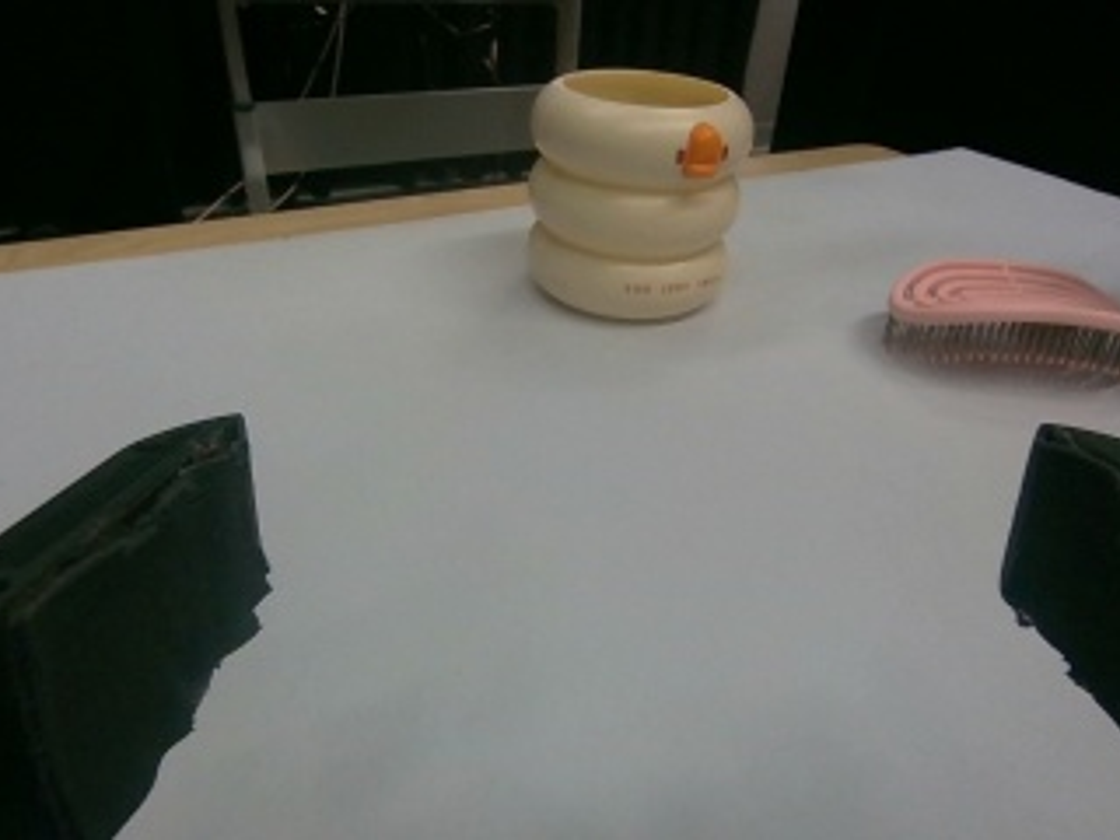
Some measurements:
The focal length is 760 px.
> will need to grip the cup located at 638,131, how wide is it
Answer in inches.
Something like 3.8 in.
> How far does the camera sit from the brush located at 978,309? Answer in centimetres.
Estimated at 33.6 cm.
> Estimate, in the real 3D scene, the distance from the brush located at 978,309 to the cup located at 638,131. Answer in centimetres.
Estimated: 17.0 cm.
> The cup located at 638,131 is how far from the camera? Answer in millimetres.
Its depth is about 317 mm.
